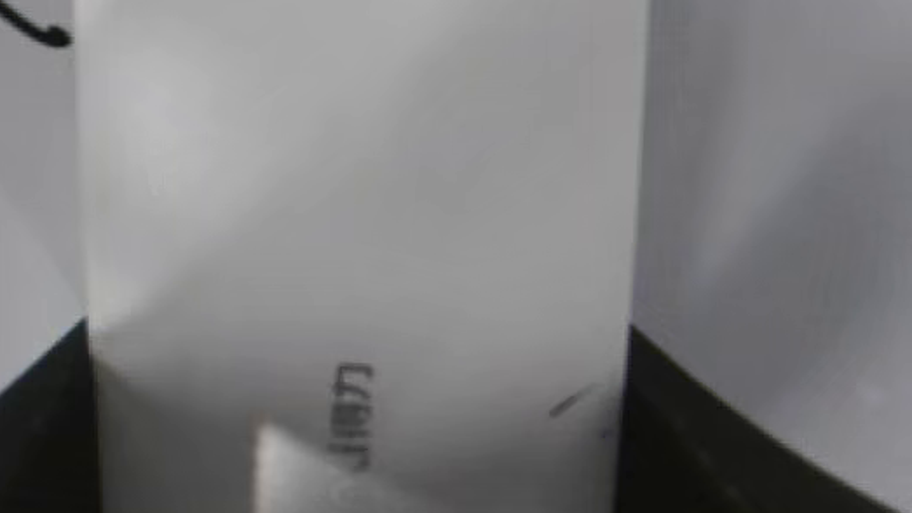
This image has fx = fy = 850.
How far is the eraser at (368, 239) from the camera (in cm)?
9.4
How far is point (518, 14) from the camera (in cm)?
9.0
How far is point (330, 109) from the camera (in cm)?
9.1
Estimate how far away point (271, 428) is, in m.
0.097
